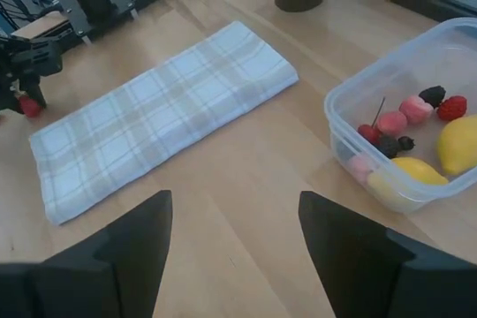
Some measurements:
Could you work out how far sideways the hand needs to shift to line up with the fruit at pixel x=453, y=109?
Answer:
23.5 cm to the right.
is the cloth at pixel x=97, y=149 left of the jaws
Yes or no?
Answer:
Yes.
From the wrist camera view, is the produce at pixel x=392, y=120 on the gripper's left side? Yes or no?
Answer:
No.
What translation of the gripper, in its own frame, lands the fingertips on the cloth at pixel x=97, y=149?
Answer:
16.8 cm to the left / 6.6 cm down / 26.4 cm forward.
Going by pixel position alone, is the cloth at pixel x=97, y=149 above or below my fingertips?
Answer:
Above.
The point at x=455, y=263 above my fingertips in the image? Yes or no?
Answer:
No.
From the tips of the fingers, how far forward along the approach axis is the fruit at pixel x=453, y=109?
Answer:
About 19.5 cm.
